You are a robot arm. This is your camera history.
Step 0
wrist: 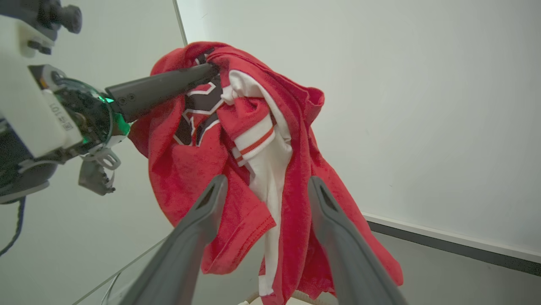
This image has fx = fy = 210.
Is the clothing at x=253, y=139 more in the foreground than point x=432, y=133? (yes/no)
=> yes
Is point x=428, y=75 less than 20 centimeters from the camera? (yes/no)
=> no
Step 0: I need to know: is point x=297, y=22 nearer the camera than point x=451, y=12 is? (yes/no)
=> no
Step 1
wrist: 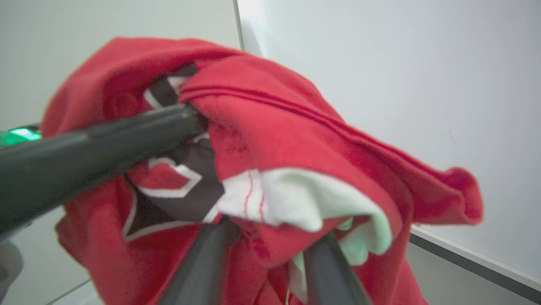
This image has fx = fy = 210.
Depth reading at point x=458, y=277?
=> about 46.1 centimeters
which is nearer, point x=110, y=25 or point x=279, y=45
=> point x=110, y=25
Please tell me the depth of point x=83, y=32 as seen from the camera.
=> about 34.2 centimeters
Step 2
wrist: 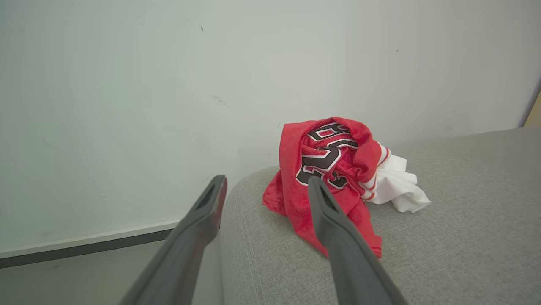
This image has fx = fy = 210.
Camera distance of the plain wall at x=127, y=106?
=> about 48.1 centimeters
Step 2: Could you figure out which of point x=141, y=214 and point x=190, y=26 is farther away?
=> point x=141, y=214
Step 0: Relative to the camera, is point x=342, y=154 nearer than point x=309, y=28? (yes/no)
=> no
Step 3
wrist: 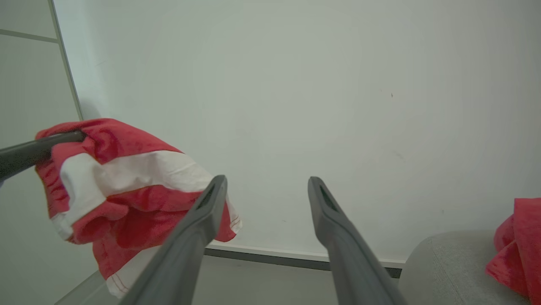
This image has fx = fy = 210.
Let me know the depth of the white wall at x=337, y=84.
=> about 56.2 centimeters
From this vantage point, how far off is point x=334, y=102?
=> about 57.9 centimeters
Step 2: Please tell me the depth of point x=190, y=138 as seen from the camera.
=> about 55.5 centimeters
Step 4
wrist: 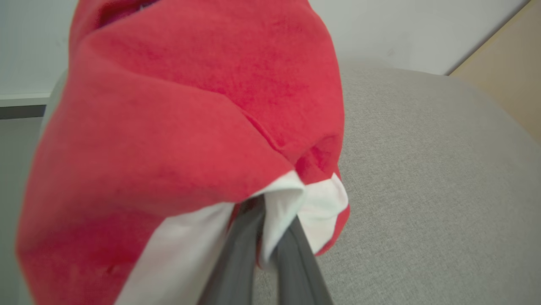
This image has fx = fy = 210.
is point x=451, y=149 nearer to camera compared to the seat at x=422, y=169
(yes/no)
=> no
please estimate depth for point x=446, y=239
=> about 17.6 centimeters
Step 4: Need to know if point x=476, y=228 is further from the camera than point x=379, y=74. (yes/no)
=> no
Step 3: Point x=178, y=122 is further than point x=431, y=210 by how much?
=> about 15.9 centimeters
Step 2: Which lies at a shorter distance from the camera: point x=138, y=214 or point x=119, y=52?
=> point x=119, y=52
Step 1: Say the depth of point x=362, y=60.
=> about 56.7 centimeters
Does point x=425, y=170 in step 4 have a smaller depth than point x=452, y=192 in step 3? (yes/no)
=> yes
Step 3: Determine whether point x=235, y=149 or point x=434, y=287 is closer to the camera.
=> point x=434, y=287
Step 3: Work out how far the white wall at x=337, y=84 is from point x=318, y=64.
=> about 7.8 centimeters
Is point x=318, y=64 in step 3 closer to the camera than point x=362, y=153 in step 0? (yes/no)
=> yes
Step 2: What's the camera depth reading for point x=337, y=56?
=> about 55.5 centimeters
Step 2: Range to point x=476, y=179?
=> about 29.0 centimeters
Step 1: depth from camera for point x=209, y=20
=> about 58.0 centimeters
